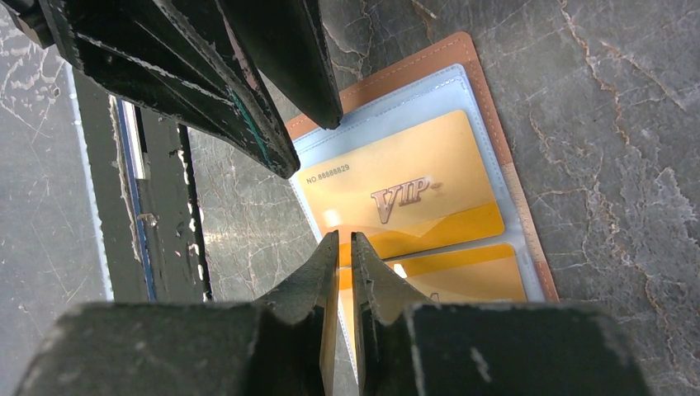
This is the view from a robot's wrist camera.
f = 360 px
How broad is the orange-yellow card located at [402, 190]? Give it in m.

0.053

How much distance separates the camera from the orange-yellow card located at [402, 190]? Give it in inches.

6.2

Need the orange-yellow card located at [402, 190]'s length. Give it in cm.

8.4

